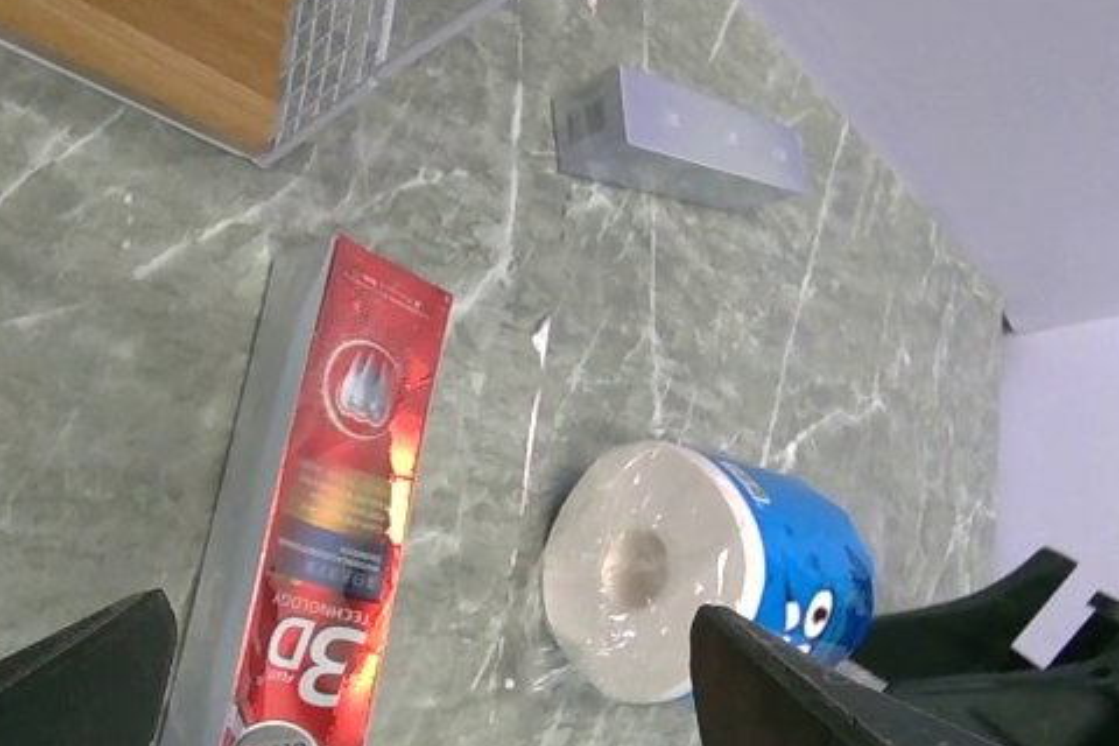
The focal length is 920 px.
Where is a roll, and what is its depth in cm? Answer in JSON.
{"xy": [665, 530], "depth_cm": 38.2}
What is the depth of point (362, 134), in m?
0.37
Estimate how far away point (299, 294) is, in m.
0.32
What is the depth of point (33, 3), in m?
0.28
